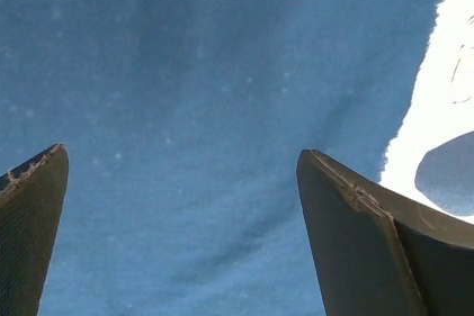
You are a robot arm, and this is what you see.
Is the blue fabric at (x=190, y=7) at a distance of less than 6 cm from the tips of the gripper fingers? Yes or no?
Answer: No.
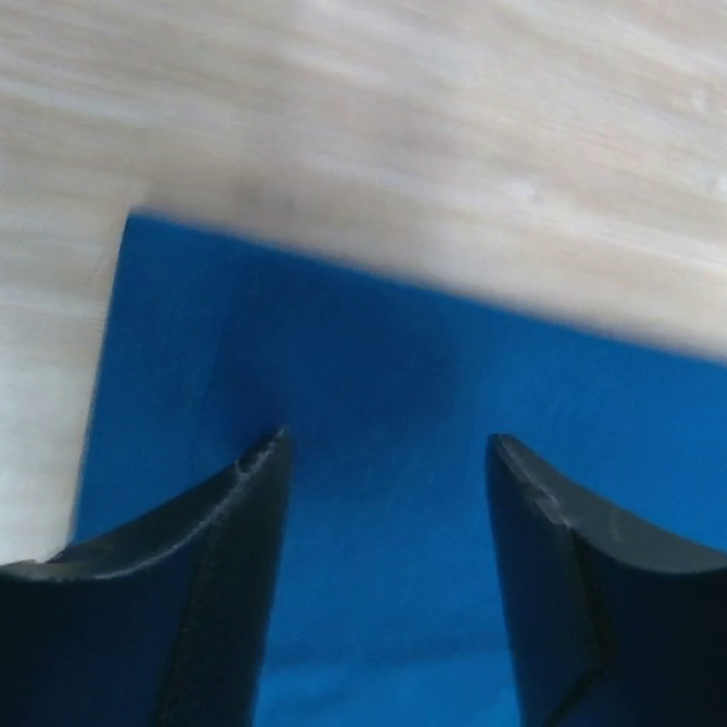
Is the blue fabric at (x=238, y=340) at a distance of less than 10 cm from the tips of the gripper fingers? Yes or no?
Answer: Yes.
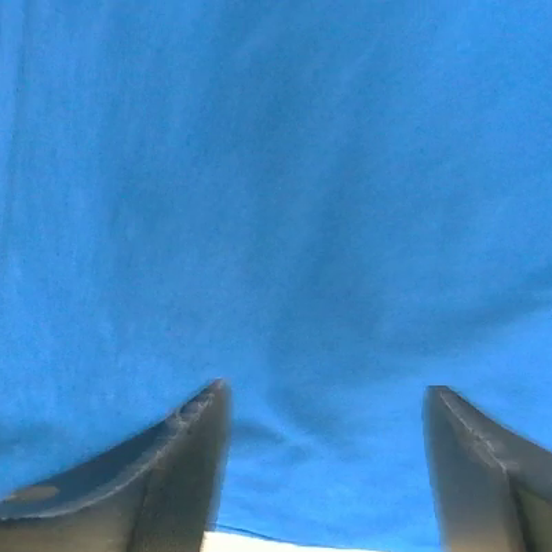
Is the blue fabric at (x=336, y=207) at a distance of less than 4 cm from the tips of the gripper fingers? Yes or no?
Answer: No.
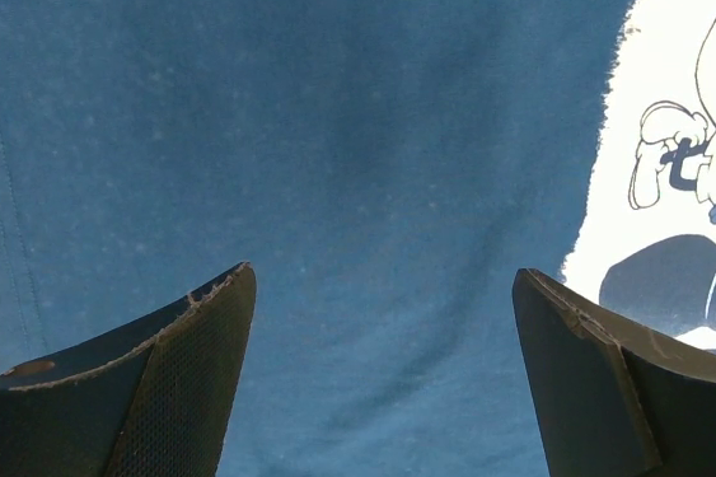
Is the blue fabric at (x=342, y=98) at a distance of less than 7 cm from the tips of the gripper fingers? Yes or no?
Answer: No.
